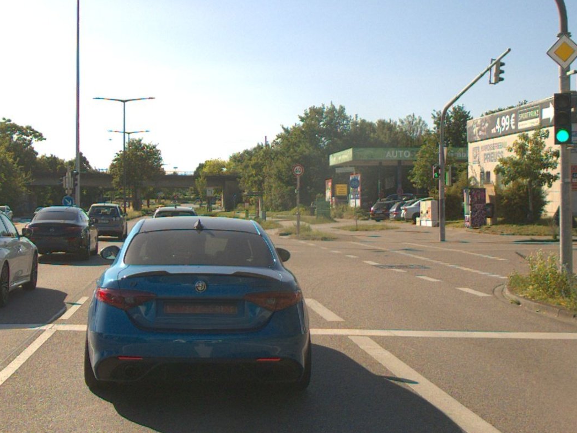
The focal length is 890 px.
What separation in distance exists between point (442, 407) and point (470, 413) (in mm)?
228

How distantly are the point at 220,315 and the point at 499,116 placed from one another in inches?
2032

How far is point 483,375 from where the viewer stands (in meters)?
8.63

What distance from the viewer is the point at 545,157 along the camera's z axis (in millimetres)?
44427

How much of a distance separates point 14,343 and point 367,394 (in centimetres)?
417

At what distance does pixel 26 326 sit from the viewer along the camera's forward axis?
1095 centimetres

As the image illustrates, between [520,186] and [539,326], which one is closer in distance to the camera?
[539,326]

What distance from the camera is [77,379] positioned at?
7.81m

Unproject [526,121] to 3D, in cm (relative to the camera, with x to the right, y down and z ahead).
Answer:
(1332, -511, 5153)

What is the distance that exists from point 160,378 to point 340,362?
119 inches

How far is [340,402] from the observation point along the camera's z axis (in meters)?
7.13

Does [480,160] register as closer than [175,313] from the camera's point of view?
No

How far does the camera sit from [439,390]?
7786 millimetres

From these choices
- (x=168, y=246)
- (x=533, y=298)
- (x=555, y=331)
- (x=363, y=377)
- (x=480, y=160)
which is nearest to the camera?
(x=168, y=246)

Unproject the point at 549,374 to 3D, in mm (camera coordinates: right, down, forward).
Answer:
(2460, 1426, 8732)

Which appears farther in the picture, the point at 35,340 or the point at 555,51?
the point at 555,51

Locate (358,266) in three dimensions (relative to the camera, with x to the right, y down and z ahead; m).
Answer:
(1.82, 1.24, 23.66)

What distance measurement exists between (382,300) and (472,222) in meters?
33.0

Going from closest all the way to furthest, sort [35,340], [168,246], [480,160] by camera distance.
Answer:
[168,246] → [35,340] → [480,160]

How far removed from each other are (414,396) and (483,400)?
0.56 m

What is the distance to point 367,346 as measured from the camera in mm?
10112

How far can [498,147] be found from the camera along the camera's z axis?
184ft

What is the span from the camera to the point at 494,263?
25.1 m
